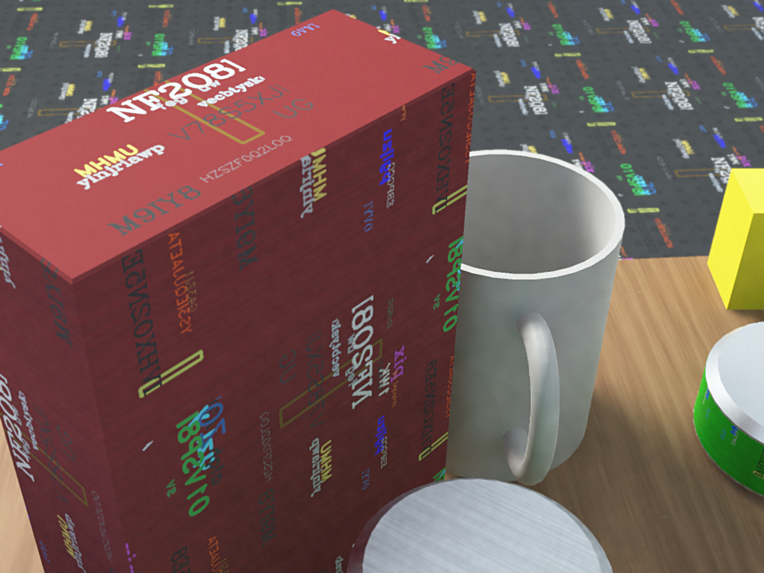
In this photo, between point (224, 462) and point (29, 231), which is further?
point (224, 462)

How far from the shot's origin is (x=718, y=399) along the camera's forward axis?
0.441 m

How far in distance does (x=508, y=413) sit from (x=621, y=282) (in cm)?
15.7

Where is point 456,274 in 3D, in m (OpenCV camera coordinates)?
(0.025, -0.004, 0.362)

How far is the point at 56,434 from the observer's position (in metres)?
0.289

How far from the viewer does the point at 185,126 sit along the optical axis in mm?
288

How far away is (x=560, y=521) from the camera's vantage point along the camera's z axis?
0.906 feet

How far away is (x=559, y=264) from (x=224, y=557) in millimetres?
205

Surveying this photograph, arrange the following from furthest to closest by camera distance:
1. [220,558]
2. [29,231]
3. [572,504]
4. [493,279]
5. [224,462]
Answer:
[572,504] > [493,279] > [220,558] > [224,462] > [29,231]

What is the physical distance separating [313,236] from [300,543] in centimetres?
12.1

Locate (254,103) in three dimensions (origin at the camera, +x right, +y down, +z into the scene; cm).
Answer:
(-3.5, -5.0, 29.8)

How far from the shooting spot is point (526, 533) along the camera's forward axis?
0.273m

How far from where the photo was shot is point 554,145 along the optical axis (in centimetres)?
247.9

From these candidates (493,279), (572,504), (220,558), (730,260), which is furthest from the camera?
(730,260)

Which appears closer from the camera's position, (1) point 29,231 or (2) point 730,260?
(1) point 29,231

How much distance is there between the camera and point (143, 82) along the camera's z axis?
2.680 m

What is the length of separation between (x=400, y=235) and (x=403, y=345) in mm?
46

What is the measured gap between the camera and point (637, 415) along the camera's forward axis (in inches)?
18.79

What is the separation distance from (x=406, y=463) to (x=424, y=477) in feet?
0.065

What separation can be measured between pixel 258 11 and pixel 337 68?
2801 mm

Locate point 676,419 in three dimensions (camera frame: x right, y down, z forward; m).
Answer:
(0.129, 0.058, 0.476)

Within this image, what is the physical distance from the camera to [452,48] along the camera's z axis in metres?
2.849

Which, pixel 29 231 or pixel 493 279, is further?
pixel 493 279
